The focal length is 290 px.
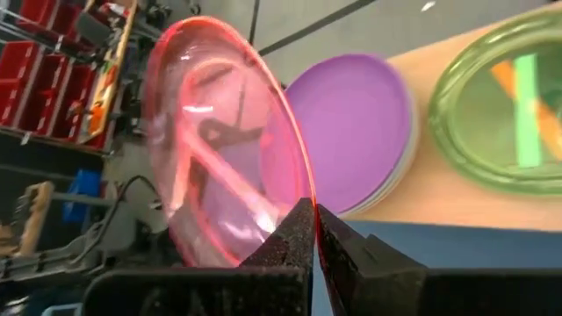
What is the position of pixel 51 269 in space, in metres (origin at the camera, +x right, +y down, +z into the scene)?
(-0.420, 0.199, 0.515)

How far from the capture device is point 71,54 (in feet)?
11.668

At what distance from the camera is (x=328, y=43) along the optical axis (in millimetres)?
1802

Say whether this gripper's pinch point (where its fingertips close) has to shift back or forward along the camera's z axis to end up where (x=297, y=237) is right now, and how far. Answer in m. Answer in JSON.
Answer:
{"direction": "back", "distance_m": 0.036}

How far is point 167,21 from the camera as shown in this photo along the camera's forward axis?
384.9cm

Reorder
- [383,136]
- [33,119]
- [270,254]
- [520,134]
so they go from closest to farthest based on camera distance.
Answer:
[270,254] < [520,134] < [383,136] < [33,119]

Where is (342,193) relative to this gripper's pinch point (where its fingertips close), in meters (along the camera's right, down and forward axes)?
(0.057, 0.019, 0.213)

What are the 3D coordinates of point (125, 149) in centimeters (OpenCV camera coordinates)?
(-212.4, -13.9, 384.2)

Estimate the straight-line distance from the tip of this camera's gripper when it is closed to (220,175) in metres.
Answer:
0.082

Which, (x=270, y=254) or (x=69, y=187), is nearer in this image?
(x=270, y=254)

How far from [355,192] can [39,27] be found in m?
4.923

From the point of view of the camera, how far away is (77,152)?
150.81 inches

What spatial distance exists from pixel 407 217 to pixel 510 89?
0.146 m

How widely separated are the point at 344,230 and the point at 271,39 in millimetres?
2401

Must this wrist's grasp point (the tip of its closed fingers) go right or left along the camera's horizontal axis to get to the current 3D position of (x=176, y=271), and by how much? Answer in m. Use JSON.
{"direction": "left", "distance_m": 0.024}

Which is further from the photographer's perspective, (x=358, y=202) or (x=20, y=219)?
(x=20, y=219)

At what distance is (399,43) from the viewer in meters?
1.446

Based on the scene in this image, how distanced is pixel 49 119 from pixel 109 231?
4108 mm

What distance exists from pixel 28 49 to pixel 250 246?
15.726ft

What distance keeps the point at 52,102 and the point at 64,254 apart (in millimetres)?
4029

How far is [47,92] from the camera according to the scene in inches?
143.16

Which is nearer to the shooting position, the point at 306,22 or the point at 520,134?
the point at 520,134

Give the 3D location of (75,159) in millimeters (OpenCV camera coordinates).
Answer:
(-2768, -9, 3783)

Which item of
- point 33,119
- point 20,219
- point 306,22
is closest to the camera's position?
point 306,22

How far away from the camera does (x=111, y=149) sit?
13.168 ft

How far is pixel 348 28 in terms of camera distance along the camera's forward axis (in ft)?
5.635

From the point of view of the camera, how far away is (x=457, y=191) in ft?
0.860
